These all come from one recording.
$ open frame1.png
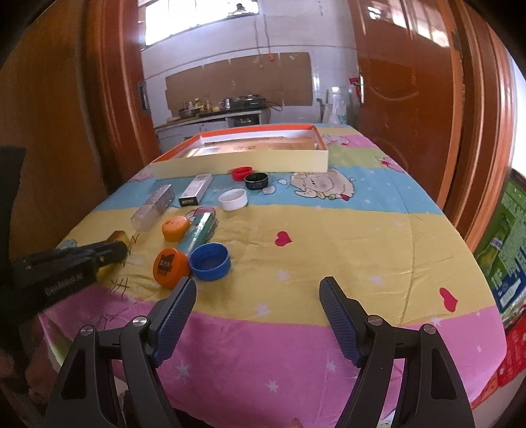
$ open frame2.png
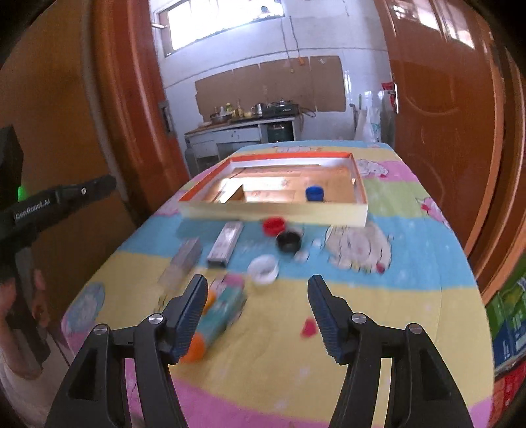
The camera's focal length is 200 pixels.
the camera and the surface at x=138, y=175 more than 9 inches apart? Yep.
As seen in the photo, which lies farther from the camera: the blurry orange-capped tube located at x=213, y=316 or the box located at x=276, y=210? The box.
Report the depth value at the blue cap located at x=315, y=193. 12.2 inches.
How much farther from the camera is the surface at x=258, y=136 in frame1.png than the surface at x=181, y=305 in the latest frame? 15.4 inches.
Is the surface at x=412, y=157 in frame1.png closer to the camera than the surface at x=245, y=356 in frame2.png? Nope.
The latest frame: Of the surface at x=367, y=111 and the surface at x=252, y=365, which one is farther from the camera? The surface at x=367, y=111.
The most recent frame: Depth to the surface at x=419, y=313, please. 5.1 inches.
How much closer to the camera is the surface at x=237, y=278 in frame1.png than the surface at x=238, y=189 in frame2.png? 8.4 inches.
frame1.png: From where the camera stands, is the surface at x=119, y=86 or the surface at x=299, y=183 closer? The surface at x=299, y=183.
